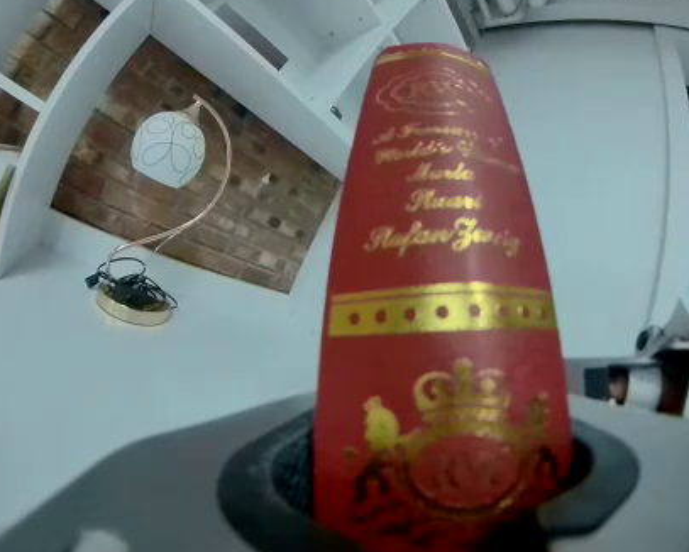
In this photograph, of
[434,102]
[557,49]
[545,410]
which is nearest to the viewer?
[545,410]

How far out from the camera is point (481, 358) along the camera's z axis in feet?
0.182

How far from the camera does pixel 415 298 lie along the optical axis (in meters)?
0.065

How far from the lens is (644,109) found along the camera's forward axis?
389mm

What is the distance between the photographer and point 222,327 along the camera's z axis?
57.3 cm

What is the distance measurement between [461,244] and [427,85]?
74mm

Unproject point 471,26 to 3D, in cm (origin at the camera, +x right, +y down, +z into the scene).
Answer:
(63.7, -152.2, 99.7)

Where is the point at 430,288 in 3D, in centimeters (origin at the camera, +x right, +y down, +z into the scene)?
(2.2, 0.4, 6.4)

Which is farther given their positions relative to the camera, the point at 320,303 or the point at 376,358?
the point at 320,303

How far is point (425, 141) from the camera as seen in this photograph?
0.253ft

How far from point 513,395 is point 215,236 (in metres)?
0.825

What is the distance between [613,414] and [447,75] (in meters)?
0.147

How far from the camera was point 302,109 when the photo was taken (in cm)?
49.7

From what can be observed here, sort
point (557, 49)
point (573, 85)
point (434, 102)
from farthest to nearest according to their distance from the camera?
point (557, 49)
point (573, 85)
point (434, 102)

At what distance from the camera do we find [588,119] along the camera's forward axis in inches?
22.03

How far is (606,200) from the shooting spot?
488mm

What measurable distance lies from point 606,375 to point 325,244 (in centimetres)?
77.2

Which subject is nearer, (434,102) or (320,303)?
(434,102)

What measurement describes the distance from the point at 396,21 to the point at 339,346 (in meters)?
0.805

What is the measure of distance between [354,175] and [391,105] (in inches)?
1.33

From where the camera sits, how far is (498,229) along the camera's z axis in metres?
0.064

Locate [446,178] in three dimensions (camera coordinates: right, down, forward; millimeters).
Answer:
(30, -31, 71)

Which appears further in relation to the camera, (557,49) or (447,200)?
(557,49)
